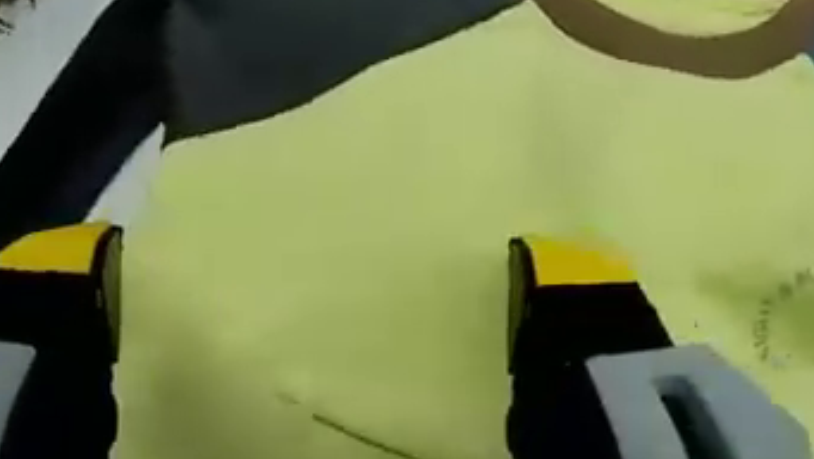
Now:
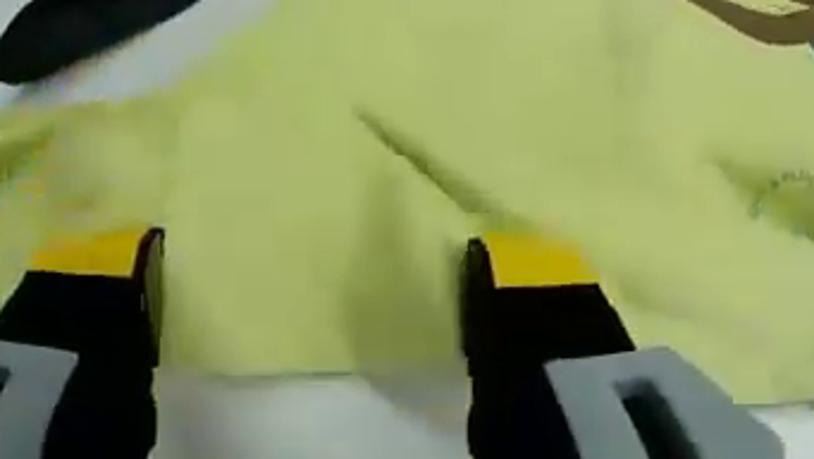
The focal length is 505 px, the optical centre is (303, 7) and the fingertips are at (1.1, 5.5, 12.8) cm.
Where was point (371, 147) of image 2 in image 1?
[276, 404]
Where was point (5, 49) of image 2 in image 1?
out of view
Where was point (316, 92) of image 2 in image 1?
[212, 321]
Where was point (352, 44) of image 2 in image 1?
[233, 253]
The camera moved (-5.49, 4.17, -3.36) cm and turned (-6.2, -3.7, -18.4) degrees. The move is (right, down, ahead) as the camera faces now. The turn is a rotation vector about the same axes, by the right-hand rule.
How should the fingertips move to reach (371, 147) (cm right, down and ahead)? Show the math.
Match in image 1: (276, 404)
Lens distortion: too large to triangulate
Depth by eye ≈ 16.1 cm
Right of the camera = (x − centre x) × depth ÷ focal length = (371 − 303) × 16.1 ÷ 505 = 2.2 cm
Down from the camera = (y − centre y) × depth ÷ focal length = (147 − 7) × 16.1 ÷ 505 = 4.5 cm
From the fingertips = (right, down, depth) − fingertips = (2.2, 4.5, 16.1) − (1.1, 5.5, 12.8) = (1.1, -1.0, 3.3) cm
Is that point where the fingertips would close? no
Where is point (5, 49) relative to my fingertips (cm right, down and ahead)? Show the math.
Match in image 1: out of view, so can't triangulate
Depth by eye ≈ 21.8 cm
Right of the camera ≈ -14.7 cm
Down from the camera ≈ 2.1 cm
From the fingertips = (right, down, depth) − fingertips = (-14.7, 2.1, 21.8) − (1.1, 5.5, 12.8) = (-15.8, -3.4, 9.0) cm
Is that point where the fingertips would close? no
